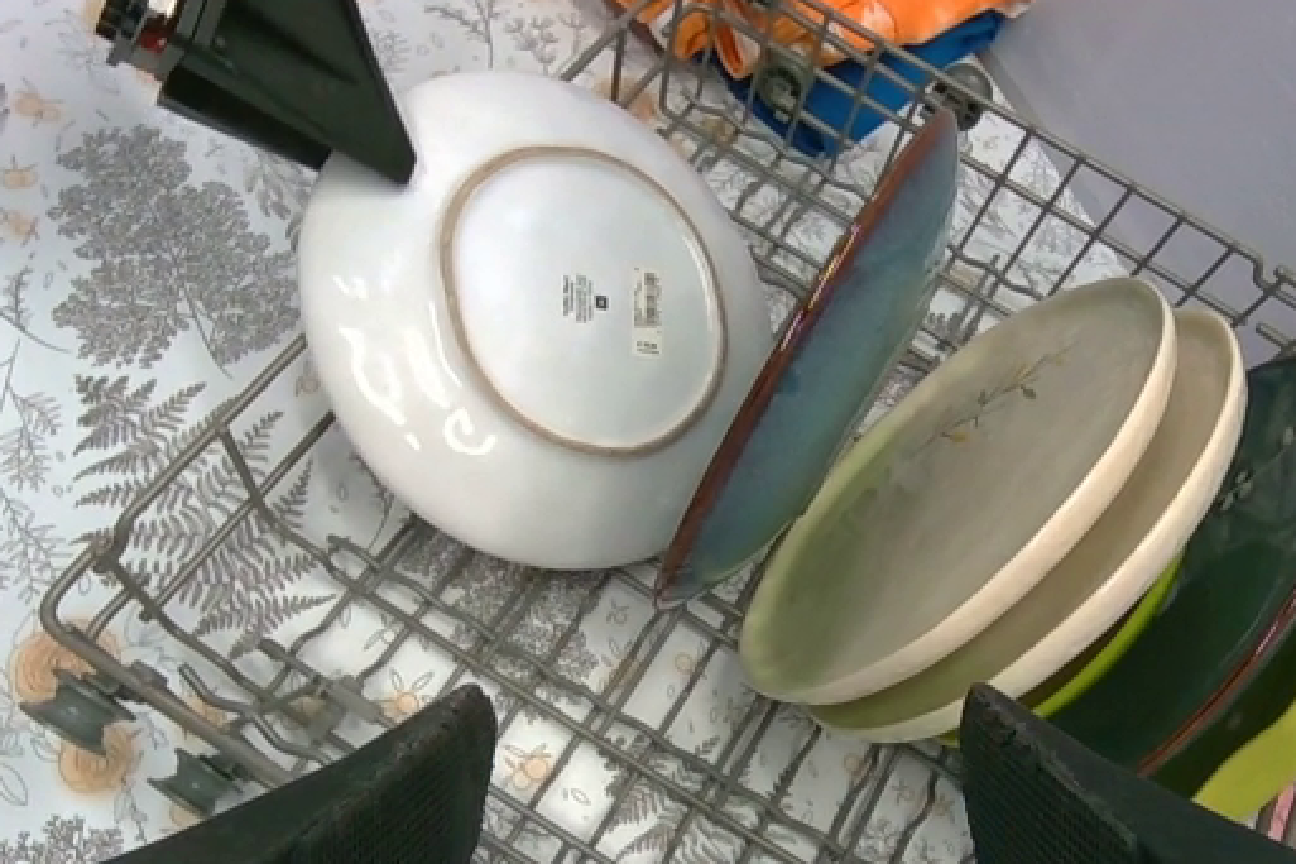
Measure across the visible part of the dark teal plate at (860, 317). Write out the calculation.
Real size ~ 17.9 cm
Edges: (679, 602), (959, 157)
Apparent size = sqrt((959 - 679)**2 + (602 - 157)**2) = 526 px
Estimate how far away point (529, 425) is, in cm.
38.2
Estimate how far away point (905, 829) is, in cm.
43.6
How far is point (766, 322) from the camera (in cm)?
47.4
